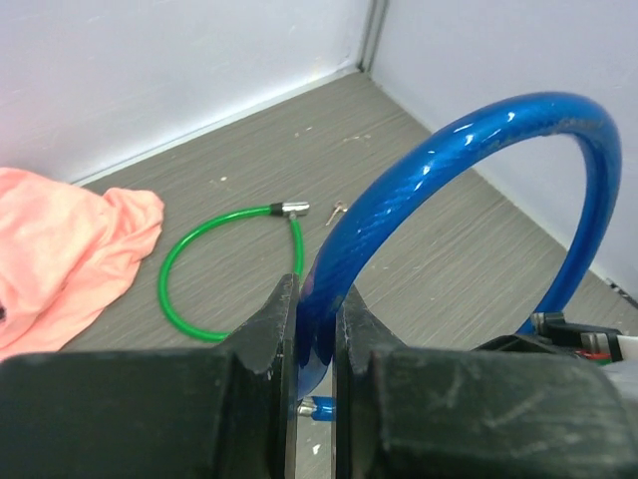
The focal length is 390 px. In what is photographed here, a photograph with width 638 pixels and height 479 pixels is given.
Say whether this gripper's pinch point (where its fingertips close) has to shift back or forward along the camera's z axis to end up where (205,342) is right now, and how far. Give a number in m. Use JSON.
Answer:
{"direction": "forward", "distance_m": 0.353}

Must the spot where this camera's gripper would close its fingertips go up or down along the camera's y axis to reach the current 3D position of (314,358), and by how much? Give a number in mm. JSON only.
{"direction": "down", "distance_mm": 18}

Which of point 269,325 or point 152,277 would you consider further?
point 152,277

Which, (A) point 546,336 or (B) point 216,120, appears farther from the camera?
(B) point 216,120

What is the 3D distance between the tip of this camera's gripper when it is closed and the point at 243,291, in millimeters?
411

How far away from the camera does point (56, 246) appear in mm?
479

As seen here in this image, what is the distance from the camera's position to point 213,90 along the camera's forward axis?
2.200ft

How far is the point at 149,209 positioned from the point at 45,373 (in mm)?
582

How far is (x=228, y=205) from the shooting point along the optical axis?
617mm

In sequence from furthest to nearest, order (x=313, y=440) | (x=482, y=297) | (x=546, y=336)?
(x=482, y=297), (x=313, y=440), (x=546, y=336)

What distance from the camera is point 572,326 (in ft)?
0.65

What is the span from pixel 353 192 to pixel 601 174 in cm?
52.3

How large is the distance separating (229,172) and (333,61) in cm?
35.8

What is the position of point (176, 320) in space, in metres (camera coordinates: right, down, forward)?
(-0.184, 0.103, 0.504)

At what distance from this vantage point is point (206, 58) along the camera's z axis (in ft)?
2.03

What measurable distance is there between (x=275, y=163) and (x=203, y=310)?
0.28 meters

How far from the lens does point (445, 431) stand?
0.03m

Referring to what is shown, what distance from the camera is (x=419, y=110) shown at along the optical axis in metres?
0.80

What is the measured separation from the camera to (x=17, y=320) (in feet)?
1.43

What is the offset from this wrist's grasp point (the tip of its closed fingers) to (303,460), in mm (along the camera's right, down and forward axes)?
(-16, 234, 296)

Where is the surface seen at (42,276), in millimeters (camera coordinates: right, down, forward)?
(-326, 42, 455)

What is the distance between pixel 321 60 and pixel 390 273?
47.3cm

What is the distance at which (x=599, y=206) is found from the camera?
158 mm

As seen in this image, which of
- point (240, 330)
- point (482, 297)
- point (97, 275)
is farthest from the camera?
point (482, 297)

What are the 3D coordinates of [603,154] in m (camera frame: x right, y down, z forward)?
(0.097, -0.030, 0.132)

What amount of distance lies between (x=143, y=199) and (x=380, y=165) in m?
0.40

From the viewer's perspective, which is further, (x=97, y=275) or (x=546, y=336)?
(x=97, y=275)
